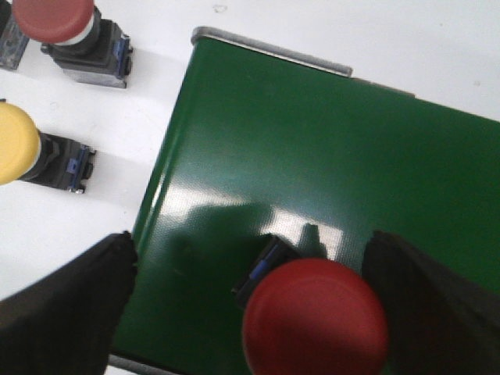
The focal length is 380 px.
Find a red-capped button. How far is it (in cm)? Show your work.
Pixel: (315, 318)
Edges: (244, 316), (384, 316)
Size in pixels = 384 - 244 = 140 px
Actual size ≈ 3.7 cm
Distance = focal length · actual size / size in pixels = 380 · 3.7 / 140 = 10.0 cm
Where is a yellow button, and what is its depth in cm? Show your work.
Pixel: (19, 138)
Edges: (19, 108), (19, 176)
Size in pixels = 176 - 108 = 68 px
Actual size ≈ 3.0 cm
Distance = focal length · actual size / size in pixels = 380 · 3.0 / 68 = 16.8 cm
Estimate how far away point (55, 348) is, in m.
0.074
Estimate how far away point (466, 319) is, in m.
0.071
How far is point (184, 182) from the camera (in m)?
0.188
